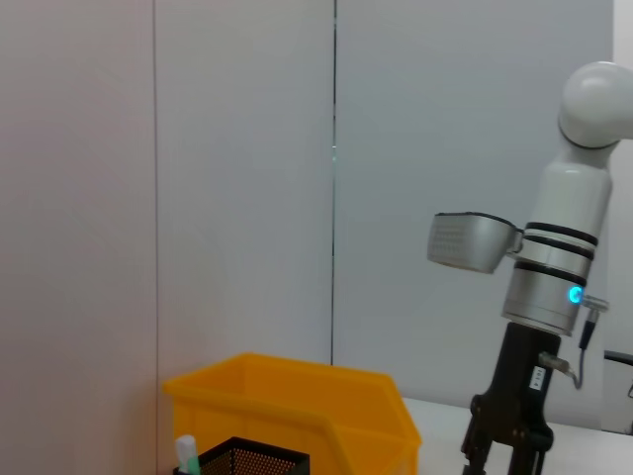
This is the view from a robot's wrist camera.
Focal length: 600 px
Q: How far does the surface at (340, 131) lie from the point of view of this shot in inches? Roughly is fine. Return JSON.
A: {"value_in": 39}
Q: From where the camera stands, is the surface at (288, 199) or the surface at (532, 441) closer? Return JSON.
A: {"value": "surface at (532, 441)"}
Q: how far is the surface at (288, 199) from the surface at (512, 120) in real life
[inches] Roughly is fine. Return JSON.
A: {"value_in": 13}
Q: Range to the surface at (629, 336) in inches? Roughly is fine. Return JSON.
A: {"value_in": 94}
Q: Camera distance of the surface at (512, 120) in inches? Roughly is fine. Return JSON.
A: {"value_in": 34}
